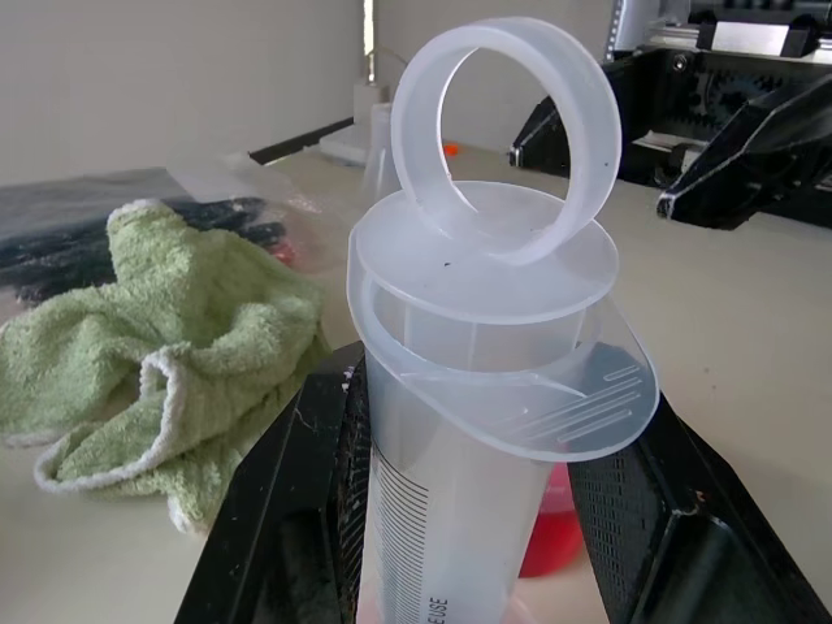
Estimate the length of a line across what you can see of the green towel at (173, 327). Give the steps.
Actual size ≈ 21.2 cm
Endpoints: (63, 492), (236, 235)
Apparent size = √((236 − 63)² + (492 − 235)²) = 310 px
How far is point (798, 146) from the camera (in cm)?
11.0
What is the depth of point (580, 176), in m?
0.062
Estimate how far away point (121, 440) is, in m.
0.286
